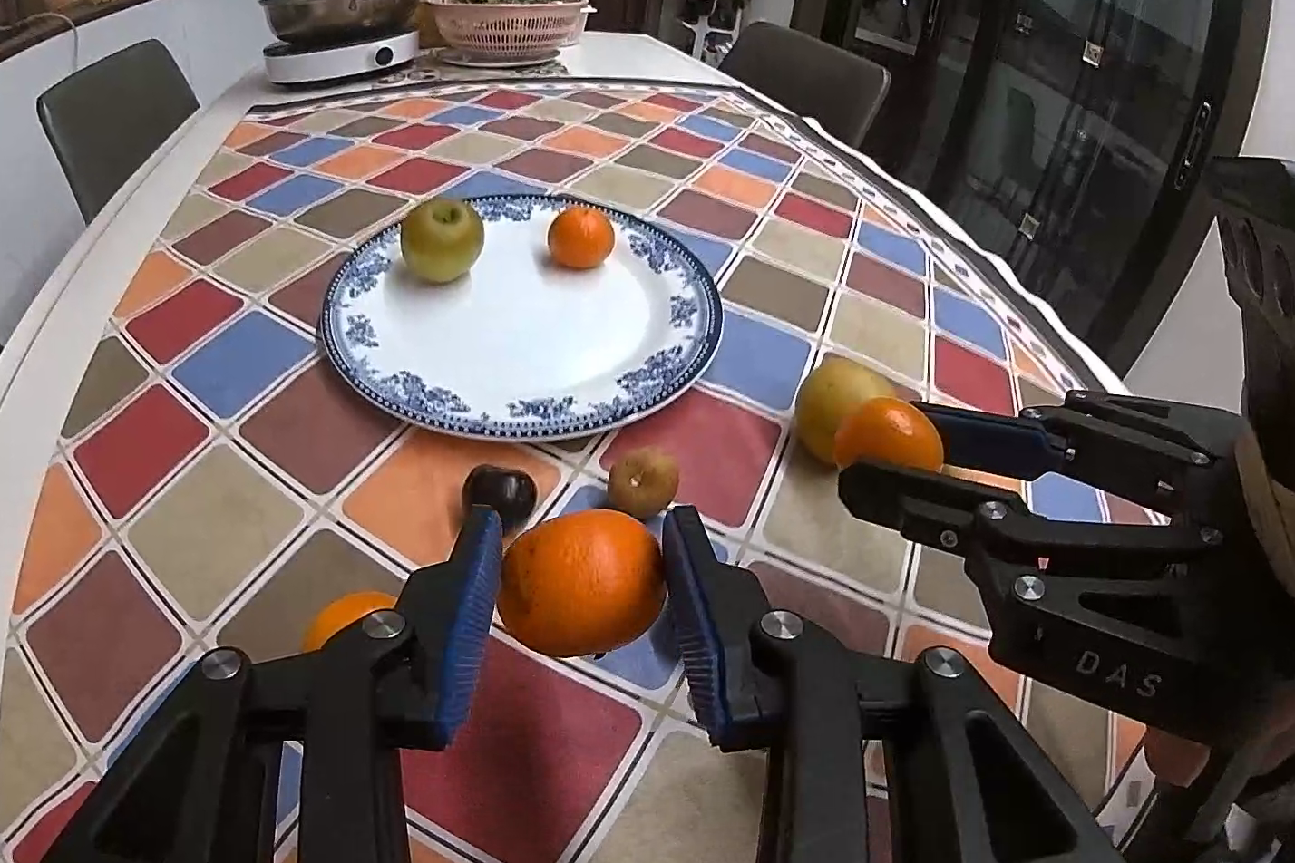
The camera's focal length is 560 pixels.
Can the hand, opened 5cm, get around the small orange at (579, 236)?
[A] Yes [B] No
[A] Yes
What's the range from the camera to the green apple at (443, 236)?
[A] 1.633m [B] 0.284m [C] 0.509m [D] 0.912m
[B] 0.284m
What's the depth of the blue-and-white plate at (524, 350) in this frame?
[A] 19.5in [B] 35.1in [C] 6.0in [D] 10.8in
[D] 10.8in
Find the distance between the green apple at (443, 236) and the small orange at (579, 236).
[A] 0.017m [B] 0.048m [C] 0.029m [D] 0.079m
[D] 0.079m
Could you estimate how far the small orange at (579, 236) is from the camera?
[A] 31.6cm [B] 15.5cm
[A] 31.6cm
